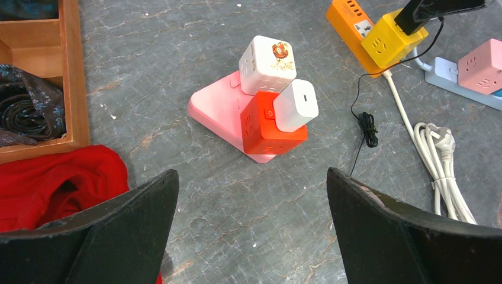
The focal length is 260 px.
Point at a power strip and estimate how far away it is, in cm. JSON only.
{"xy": [441, 77], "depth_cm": 45.4}
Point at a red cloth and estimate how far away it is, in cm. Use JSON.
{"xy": [54, 184], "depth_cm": 24.2}
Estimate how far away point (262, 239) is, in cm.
33.3
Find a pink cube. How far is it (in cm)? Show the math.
Position in the image: (480, 65)
Endpoints: (480, 46), (480, 92)
Size in the image = 92 − 46 = 46 px
Physical size ≈ 7.8 cm
Depth = focal length × physical size / size in the image = 260 × 7.8 / 46 = 44.1 cm
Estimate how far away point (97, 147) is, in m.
0.303
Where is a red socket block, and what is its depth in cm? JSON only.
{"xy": [266, 140], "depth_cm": 28.1}
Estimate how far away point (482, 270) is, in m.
0.052
